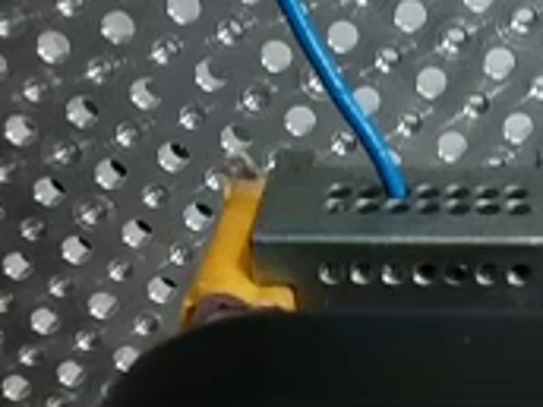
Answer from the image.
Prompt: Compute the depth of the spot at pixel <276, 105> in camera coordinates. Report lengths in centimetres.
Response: 27.9 cm.

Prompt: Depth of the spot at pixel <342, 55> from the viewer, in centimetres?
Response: 27.0 cm.

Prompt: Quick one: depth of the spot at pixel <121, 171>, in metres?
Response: 0.298 m.

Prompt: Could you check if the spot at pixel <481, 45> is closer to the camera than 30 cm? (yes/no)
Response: Yes.

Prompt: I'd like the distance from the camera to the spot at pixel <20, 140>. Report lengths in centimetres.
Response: 30.0 cm.

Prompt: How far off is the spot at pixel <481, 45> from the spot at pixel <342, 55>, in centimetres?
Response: 4.0 cm.

